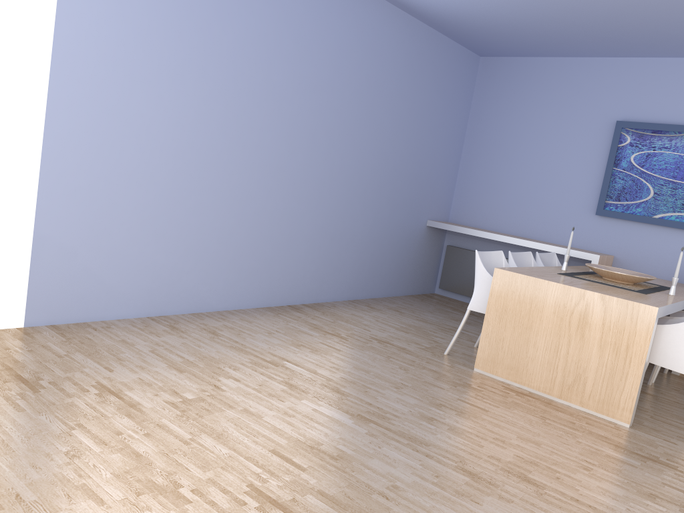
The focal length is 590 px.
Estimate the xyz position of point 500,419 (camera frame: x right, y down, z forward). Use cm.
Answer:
(86, 88, 320)

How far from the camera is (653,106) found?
5455mm

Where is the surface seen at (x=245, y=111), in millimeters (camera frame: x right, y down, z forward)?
(-689, -1037, 4227)

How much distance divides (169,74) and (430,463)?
2763 millimetres

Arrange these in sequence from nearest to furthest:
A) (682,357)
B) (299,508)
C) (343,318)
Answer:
(299,508), (682,357), (343,318)

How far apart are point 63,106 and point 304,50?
6.35 ft

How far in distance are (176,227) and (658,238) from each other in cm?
426

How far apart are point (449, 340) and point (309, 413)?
2.15m

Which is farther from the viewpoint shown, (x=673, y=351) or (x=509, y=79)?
(x=509, y=79)

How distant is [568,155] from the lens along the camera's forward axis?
19.5 feet

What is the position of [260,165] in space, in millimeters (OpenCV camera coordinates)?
(-613, -684, 4441)

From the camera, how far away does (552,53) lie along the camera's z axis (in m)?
5.92

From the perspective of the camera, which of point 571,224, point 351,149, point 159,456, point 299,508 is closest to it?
point 299,508

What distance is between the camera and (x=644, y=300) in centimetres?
356

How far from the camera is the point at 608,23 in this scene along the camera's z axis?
475cm

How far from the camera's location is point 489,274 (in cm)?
413

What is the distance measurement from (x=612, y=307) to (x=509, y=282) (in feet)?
2.11

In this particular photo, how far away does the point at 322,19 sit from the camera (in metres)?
4.62

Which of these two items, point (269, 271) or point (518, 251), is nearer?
point (269, 271)

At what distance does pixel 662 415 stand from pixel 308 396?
232 cm

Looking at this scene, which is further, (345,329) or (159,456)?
(345,329)

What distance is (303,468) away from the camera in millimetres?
2305

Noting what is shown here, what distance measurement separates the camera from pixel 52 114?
3229mm
